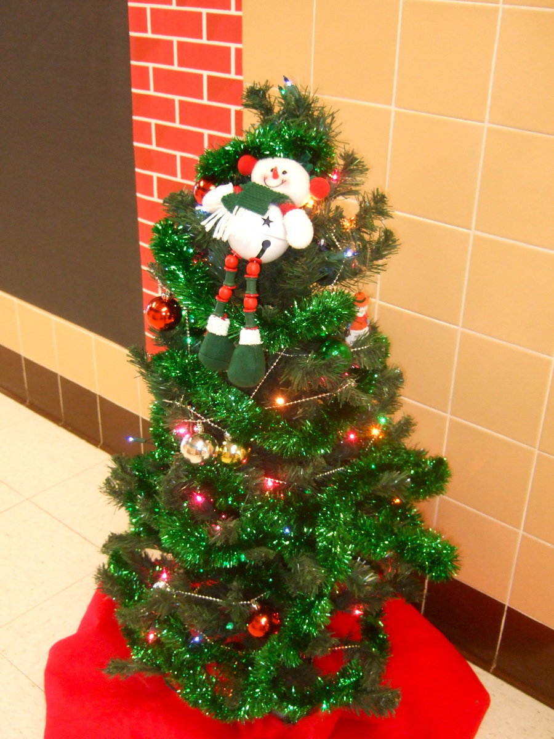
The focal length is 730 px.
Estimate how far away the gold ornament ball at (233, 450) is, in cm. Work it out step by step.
Opposite edges: (217, 453), (247, 453)
True span ≈ 5.1 cm
Apparent span = 247 - 217 = 30 px
Depth = focal length · true span / apparent span = 730 · 5.1 / 30 = 124.1 cm
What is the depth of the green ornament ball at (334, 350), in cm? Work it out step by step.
Opposite edges: (319, 353), (352, 353)
True span ≈ 5.3 cm
Apparent span = 352 - 319 = 33 px
Depth = focal length · true span / apparent span = 730 · 5.3 / 33 = 117.2 cm
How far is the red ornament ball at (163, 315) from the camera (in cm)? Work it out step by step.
Opposite edges: (163, 294), (163, 331)
True span ≈ 6.5 cm
Apparent span = 331 - 294 = 37 px
Depth = focal length · true span / apparent span = 730 · 6.5 / 37 = 128.2 cm
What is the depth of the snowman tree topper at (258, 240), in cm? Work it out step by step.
Opposite edges: (280, 157), (205, 368)
True span ≈ 35.1 cm
Apparent span = √((280 - 205)² + (368 - 157)²) = 224 px
Depth = focal length · true span / apparent span = 730 · 35.1 / 224 = 114.4 cm
